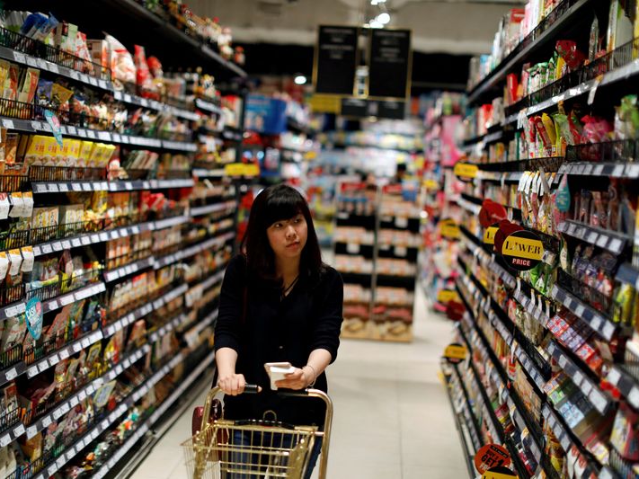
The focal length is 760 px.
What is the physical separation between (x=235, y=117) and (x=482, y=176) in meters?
3.66

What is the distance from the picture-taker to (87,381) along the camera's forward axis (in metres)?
4.20

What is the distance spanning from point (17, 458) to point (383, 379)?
14.5 ft

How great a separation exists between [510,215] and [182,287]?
271cm

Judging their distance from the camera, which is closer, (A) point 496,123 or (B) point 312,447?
(B) point 312,447

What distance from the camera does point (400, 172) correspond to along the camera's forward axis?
1117 centimetres

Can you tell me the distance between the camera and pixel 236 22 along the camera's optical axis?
1158cm

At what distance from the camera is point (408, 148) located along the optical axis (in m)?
19.8

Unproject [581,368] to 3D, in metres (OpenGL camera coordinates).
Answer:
(0.95, -0.47, -2.74)

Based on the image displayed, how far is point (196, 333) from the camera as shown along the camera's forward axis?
6507mm

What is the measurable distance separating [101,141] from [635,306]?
339cm

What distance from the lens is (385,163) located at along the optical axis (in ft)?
65.0

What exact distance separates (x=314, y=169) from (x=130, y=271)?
609 inches

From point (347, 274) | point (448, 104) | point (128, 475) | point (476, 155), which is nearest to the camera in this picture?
point (128, 475)

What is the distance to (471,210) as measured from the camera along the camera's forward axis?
637cm

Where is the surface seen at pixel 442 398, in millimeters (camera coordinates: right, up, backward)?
(1116, -1442, -6844)

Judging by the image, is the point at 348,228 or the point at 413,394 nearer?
the point at 413,394

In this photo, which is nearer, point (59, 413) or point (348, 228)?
point (59, 413)

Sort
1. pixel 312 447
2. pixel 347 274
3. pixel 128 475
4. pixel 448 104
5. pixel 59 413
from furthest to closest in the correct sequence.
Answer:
1. pixel 448 104
2. pixel 347 274
3. pixel 128 475
4. pixel 59 413
5. pixel 312 447

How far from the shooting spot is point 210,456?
2.62 meters

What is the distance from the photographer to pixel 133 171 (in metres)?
4.87

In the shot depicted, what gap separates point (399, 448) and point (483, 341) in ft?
3.20

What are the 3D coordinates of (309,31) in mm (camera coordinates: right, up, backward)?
(-160, 3387, -12274)
